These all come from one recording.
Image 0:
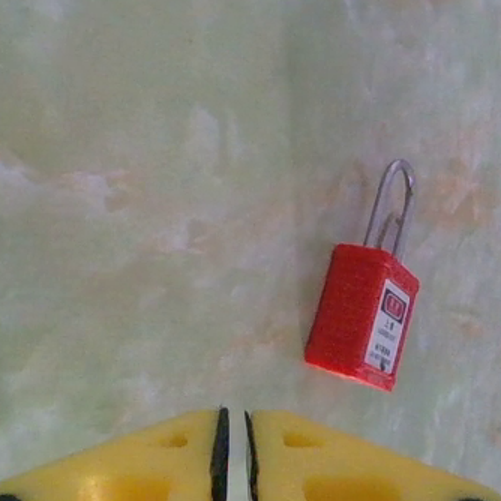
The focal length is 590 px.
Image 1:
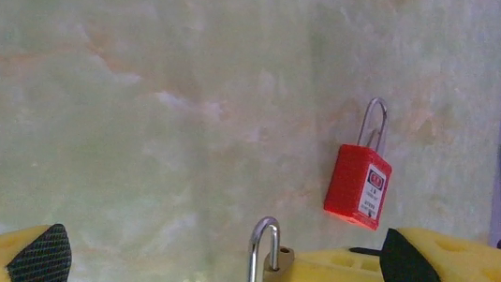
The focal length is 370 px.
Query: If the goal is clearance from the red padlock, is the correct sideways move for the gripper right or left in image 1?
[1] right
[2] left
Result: 2
